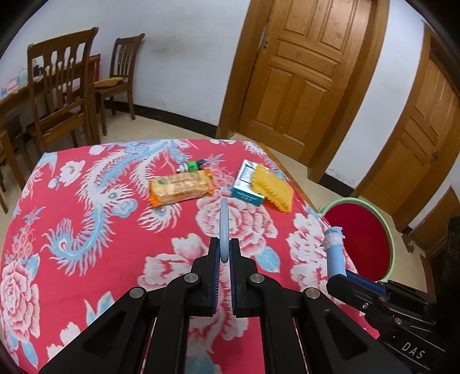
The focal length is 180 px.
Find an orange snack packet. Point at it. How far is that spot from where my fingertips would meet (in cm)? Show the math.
Where the fingertips would meet: pixel (225, 243), depth: about 13.1 cm
Orange snack packet: pixel (181, 187), depth: about 24.0 cm
Forward = object depth - fingertip depth = 24.0 - 13.1 = 10.9 cm
Right of the fingertips: about -6.1 cm
Down from the fingertips: about -4.9 cm
Straight-line distance = sqrt(forward^2 + right^2 + down^2) = sqrt(10.9^2 + (-6.1)^2 + (-4.9)^2) = 13.4 cm
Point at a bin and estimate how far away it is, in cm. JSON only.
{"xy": [359, 233], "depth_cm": 41.1}
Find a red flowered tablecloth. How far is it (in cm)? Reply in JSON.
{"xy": [86, 230], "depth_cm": 17.7}
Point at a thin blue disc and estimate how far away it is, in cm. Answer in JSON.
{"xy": [223, 227], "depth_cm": 12.6}
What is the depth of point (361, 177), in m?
1.203
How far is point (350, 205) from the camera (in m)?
0.392
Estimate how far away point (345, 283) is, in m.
0.100
